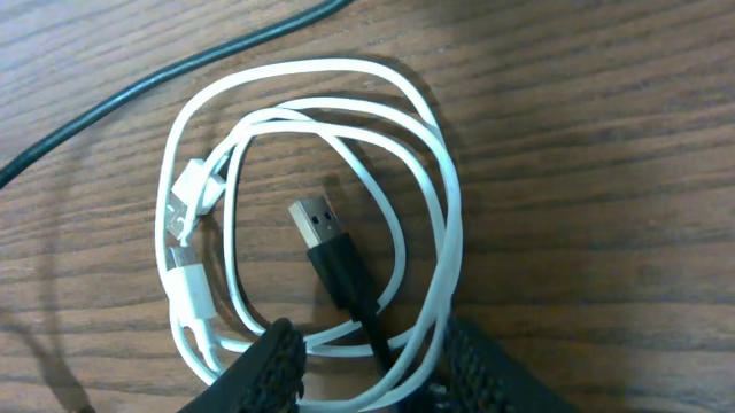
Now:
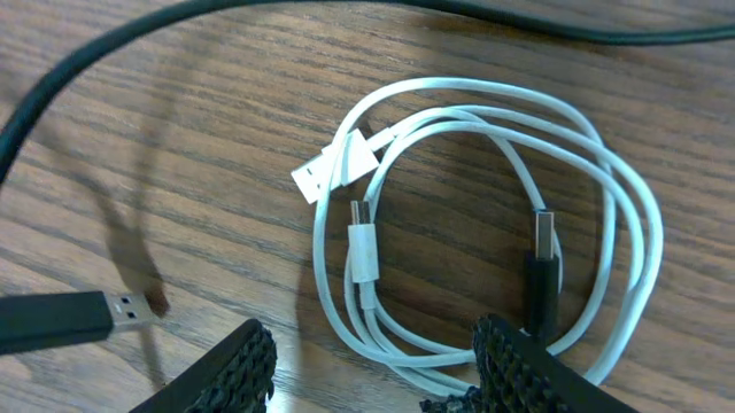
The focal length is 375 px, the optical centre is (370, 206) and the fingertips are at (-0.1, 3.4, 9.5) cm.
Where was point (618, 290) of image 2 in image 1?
[427, 238]
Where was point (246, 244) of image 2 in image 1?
[123, 330]
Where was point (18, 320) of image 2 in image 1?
out of view
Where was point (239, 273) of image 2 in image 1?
[126, 357]
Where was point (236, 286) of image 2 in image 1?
[127, 369]
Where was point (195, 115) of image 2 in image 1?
[64, 239]
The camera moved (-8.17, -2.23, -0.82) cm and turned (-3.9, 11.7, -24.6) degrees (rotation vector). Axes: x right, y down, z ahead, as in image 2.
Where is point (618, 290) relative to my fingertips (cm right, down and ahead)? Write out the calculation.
Match in image 1: (427, 238)
Lens distortion: small
Without the rotation = (427, 238) rotated by (3.9, -11.7, 24.6) degrees = (339, 217)
Parallax in x = 339 - 618 = -279 px
Pixels from centre = 339 - 370 = -31 px
Depth = (focal length · move right - pixels from centre · move ahead) / parallax = (375 · (-8.17) - (-31) · (-0.82)) / (-279) = (-3063.75 - 25.42) / (-279) = -3089.17 / (-279) = 11.1 cm
Right of the camera = (x - centre x) · depth / focal length = (618 - 370) · 11.1 / 375 = 7.3 cm
Down from the camera = (y - centre y) · depth / focal length = (290 - 206) · 11.1 / 375 = 2.5 cm
Offset = (right, down, depth) - fingertips = (7.3, 2.5, 11.1) - (-0.1, 3.4, 9.5) = (7.4, -0.9, 1.6) cm
Is that point where the fingertips would close? no
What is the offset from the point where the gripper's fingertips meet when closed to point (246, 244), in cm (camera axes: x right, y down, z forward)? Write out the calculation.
Match in image 1: (123, 330)
Lens distortion: small
Without the rotation = (123, 330) rotated by (3.9, -11.7, 24.6) degrees = (-32, 172)
Parallax in x = -32 - 246 = -278 px
Pixels from centre = -32 - 370 = -402 px
Depth = (focal length · move right - pixels from centre · move ahead) / parallax = (375 · (-8.17) - (-402) · (-0.82)) / (-278) = (-3063.75 - 329.64) / (-278) = -3393.39 / (-278) = 12.2 cm
Right of the camera = (x - centre x) · depth / focal length = (246 - 370) · 12.2 / 375 = -4.0 cm
Down from the camera = (y - centre y) · depth / focal length = (244 - 206) · 12.2 / 375 = 1.2 cm
Offset = (right, down, depth) - fingertips = (-4.0, 1.2, 12.2) - (-0.1, 3.4, 9.5) = (-3.9, -2.2, 2.7) cm
Is that point where the fingertips would close? no
